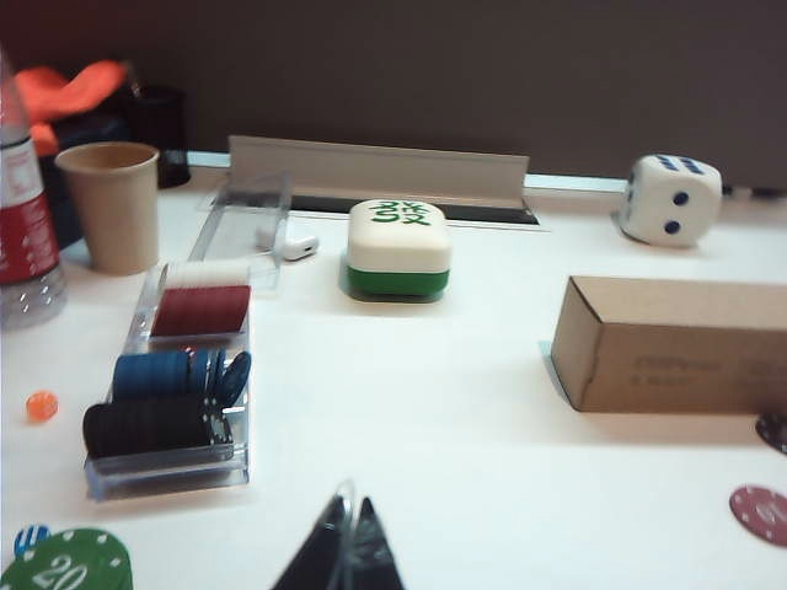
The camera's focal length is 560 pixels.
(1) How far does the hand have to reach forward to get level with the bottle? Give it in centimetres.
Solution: 27.6
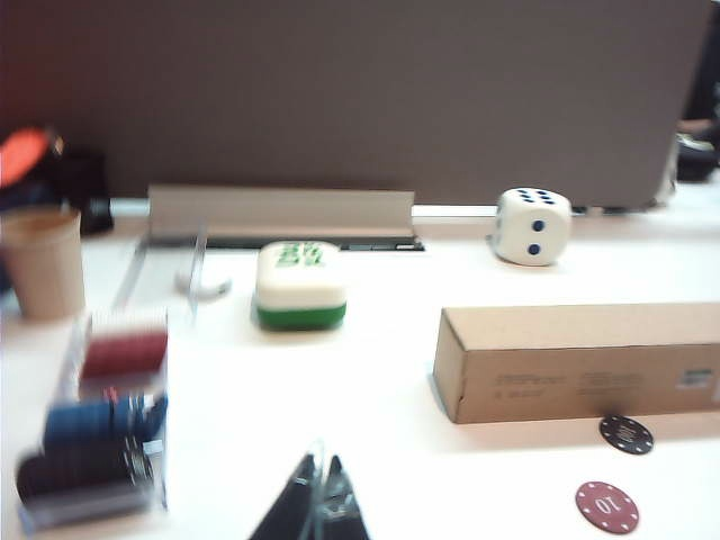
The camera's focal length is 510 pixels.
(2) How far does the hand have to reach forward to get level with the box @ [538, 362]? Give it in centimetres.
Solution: 23.4
